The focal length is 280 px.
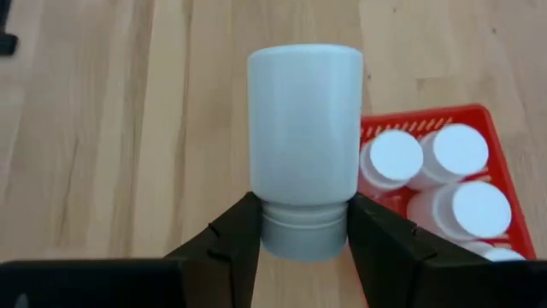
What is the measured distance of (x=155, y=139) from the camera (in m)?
0.282

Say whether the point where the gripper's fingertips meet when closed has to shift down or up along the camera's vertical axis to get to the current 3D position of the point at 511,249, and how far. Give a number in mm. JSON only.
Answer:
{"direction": "down", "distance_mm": 40}

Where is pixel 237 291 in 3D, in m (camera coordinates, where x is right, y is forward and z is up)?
(-0.009, 0.067, -0.033)

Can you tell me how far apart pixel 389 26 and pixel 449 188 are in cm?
19.3

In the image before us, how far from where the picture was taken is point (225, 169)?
269mm

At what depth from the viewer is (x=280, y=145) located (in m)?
0.088

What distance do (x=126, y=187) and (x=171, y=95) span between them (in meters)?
0.105

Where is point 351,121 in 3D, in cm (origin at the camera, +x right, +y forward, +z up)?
(2.5, 9.0, 1.1)

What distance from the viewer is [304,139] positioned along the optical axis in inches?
3.39

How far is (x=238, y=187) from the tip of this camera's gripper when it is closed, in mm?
161

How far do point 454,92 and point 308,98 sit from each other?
0.254 m

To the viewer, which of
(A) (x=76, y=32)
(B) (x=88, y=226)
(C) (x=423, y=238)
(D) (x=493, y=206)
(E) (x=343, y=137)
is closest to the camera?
(C) (x=423, y=238)

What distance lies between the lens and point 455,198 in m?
0.177

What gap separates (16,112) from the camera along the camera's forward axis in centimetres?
30.4

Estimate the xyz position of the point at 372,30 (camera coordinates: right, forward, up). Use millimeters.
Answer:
(104, 293, 134)

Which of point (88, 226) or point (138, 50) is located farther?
point (138, 50)

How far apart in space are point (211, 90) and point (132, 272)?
273 millimetres

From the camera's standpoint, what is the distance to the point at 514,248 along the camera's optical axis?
17.2cm

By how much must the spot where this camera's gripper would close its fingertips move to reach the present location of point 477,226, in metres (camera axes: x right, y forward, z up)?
(0.117, 0.062, -0.026)

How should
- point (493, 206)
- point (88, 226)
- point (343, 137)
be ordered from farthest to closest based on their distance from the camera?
point (88, 226)
point (493, 206)
point (343, 137)

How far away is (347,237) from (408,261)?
0.124ft

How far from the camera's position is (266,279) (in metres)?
0.242

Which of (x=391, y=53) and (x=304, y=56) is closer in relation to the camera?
(x=304, y=56)

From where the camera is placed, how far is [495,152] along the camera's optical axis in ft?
0.622

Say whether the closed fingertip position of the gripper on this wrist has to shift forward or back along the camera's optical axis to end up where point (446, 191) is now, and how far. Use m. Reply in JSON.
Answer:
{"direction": "forward", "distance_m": 0.076}

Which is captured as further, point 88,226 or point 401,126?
point 88,226

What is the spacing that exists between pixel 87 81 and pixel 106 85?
2.4cm
